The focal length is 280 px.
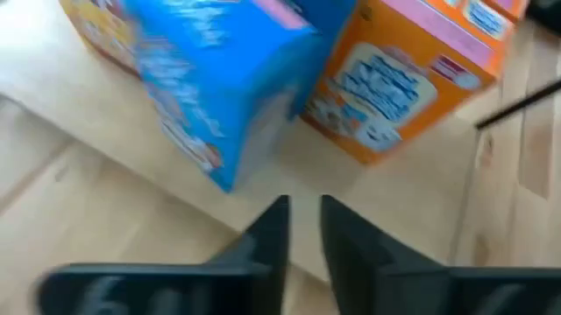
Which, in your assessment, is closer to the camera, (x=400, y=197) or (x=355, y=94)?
(x=355, y=94)

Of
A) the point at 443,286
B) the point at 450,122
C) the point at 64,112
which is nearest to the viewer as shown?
the point at 443,286

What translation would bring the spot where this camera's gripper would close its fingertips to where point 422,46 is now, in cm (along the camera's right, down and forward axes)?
(5.4, -7.2, 2.1)

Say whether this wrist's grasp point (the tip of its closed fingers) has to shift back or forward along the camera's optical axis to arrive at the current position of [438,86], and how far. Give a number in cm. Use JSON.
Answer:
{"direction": "forward", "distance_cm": 3.1}

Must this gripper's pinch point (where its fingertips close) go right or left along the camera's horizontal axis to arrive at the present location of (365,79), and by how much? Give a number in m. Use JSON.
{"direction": "right", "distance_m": 0.037}

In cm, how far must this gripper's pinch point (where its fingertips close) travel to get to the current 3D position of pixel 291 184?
10.4

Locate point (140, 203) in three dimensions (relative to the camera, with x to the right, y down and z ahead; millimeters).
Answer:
(-114, 35, 227)

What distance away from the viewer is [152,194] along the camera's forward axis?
231mm

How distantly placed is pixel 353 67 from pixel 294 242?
121mm

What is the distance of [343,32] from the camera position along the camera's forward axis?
0.147 m

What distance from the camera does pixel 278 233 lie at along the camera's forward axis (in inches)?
2.86

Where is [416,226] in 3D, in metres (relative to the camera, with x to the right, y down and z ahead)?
(0.106, 0.052, 0.223)

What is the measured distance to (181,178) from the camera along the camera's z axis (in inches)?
7.79

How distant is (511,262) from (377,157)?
0.199 m

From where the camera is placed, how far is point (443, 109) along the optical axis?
15.0 centimetres

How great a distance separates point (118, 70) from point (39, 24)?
7.2cm

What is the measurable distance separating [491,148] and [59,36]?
440mm

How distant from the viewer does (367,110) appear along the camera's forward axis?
0.179 m

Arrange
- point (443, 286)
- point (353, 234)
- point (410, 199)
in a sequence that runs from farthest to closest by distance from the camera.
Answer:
point (410, 199) > point (353, 234) > point (443, 286)

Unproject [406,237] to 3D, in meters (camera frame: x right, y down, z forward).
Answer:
(0.095, 0.060, 0.218)

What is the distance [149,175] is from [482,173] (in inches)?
13.23

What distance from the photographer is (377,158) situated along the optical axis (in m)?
0.216

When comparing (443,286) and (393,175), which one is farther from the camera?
(393,175)

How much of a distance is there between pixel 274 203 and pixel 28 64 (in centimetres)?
22.7

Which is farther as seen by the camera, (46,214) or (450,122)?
(450,122)

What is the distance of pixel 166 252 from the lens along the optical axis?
0.217 metres

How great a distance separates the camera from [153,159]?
198 mm
